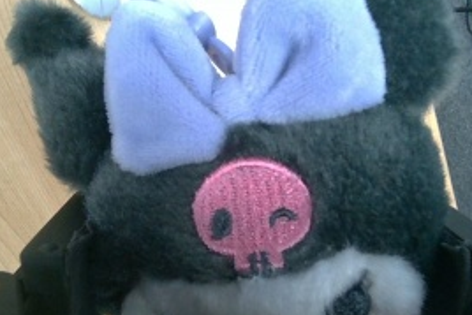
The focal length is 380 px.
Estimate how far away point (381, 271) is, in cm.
6.9
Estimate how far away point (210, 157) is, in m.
0.065
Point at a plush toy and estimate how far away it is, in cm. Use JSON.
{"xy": [265, 210], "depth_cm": 6.3}
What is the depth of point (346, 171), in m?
0.063
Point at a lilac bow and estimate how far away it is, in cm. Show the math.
Pixel: (242, 69)
Edges: (106, 94), (379, 40)
Apparent size = √((379 − 106)² + (94 − 40)²) = 278 px
Actual size ≈ 4.6 cm
Distance = focal length × actual size ÷ apparent size = 380 × 4.6 ÷ 278 = 6.3 cm
